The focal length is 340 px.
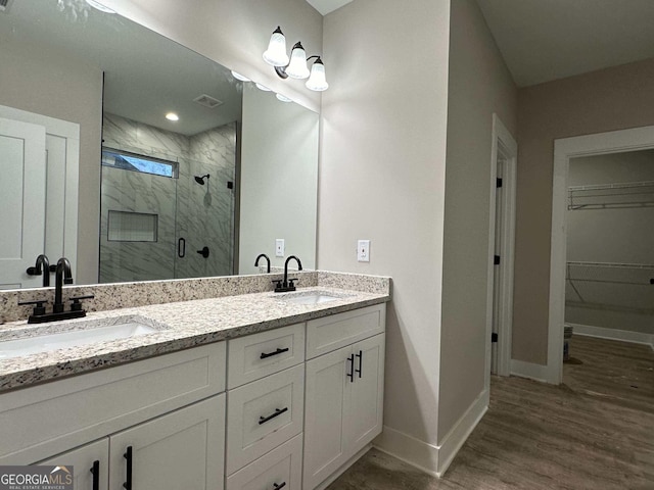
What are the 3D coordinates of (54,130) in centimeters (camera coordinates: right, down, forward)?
(-96, -41, 120)

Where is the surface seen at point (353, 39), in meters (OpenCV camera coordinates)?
(0.16, -1.29, 2.13)

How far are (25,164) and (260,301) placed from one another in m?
1.00

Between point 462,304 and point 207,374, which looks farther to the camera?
point 462,304

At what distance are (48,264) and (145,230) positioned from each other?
14.2 inches

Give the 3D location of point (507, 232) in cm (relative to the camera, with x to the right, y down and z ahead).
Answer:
(162, -11, 306)

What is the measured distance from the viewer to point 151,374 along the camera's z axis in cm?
92

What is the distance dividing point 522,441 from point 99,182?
8.55 ft

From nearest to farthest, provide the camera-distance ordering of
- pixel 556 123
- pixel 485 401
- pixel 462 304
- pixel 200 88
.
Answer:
pixel 200 88, pixel 462 304, pixel 485 401, pixel 556 123

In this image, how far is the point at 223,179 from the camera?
1814 millimetres

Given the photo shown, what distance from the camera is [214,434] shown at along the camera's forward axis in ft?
3.48

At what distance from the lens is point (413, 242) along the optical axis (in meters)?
1.84

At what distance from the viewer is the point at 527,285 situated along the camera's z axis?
3090 millimetres

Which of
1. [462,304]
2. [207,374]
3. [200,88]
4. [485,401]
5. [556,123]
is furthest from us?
[556,123]

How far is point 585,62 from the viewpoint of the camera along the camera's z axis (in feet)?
8.95

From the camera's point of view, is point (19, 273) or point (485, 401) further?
point (485, 401)

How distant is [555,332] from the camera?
2.93m

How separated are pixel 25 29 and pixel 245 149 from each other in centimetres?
101

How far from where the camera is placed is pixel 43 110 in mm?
1169

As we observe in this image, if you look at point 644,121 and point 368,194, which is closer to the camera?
point 368,194

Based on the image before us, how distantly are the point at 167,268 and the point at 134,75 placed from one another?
84 cm

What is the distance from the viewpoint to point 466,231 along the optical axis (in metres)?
2.02

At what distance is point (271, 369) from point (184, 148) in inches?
42.5
